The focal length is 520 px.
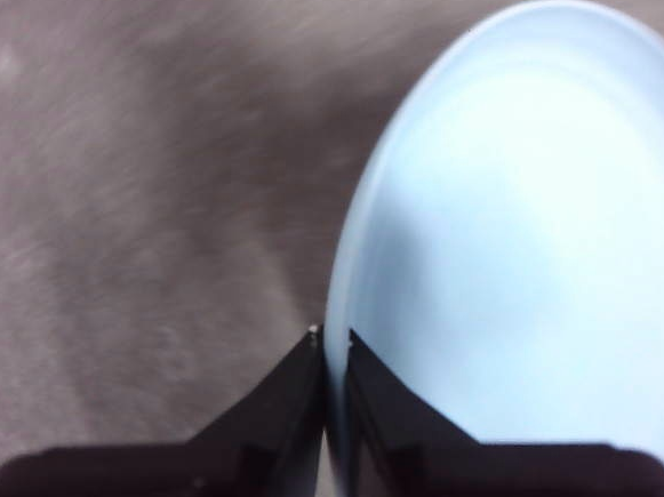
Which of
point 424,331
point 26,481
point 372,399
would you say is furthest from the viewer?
point 424,331

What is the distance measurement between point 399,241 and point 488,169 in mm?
42

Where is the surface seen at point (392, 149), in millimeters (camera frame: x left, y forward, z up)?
(-17, 149, 29)

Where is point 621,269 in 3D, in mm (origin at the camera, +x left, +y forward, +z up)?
(-109, 197, -8)

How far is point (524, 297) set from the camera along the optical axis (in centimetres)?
17.6

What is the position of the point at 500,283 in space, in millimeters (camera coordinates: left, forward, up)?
(-55, 171, -12)

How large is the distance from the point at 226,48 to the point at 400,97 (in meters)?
0.080

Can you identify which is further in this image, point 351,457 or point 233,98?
point 233,98

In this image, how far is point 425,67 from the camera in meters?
0.226

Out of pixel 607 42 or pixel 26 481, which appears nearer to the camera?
pixel 26 481

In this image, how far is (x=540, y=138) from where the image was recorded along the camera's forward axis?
0.178 meters

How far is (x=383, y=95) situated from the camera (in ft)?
0.736

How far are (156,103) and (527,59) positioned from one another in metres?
0.152

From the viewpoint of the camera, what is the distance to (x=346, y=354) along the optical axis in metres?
0.113

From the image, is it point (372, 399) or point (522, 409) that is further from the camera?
point (522, 409)

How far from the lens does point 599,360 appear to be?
19.1cm

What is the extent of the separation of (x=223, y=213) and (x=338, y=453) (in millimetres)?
130

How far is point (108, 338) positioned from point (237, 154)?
0.093m

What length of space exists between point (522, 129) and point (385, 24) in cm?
9.1

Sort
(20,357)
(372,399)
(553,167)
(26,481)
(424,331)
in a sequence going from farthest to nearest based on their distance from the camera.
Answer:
(20,357) > (553,167) > (424,331) > (372,399) > (26,481)

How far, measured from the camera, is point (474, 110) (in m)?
0.164

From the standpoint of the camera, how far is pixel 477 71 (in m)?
0.163

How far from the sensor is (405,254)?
0.153 m
